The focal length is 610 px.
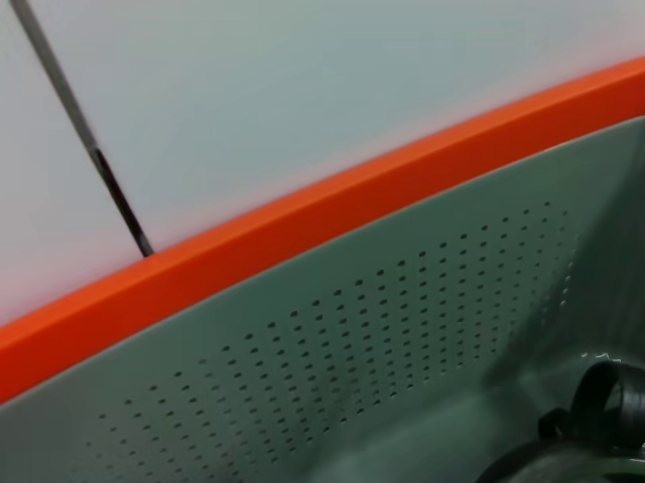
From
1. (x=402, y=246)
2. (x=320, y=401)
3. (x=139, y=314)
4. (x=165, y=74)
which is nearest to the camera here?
(x=165, y=74)

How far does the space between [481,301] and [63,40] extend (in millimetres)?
216

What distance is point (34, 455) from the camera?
0.747 ft

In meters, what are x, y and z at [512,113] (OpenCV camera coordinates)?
(0.074, -0.050, 0.231)

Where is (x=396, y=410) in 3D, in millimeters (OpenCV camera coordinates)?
(44, 90, 335)

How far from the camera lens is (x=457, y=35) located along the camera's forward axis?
211 mm

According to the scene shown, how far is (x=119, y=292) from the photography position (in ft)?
0.654

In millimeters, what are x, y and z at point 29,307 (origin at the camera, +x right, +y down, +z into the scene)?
(-93, 20, 201)

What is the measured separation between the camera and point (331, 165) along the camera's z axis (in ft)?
0.720

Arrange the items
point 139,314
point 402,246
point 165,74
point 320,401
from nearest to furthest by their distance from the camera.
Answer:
point 165,74
point 139,314
point 402,246
point 320,401

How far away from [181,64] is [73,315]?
86 mm

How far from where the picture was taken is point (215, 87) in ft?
0.607

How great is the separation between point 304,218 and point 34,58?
0.316 ft

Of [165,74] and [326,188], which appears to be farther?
[326,188]

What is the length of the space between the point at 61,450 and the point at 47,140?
12.4 centimetres

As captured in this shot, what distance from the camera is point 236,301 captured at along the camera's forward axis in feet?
0.737

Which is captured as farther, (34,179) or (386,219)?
(386,219)

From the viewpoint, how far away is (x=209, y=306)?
22.0 cm

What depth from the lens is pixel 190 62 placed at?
17.8cm

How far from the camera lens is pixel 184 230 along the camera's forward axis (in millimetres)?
210

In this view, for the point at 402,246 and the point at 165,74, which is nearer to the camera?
the point at 165,74

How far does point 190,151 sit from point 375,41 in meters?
0.069

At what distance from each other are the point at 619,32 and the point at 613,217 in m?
0.087
